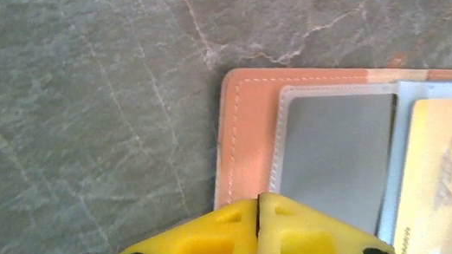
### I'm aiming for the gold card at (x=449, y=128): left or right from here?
right

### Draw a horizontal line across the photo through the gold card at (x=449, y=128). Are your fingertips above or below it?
below

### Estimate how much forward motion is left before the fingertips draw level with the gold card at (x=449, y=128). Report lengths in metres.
about 0.06m

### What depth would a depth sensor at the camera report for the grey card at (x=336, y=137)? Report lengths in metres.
about 0.11m

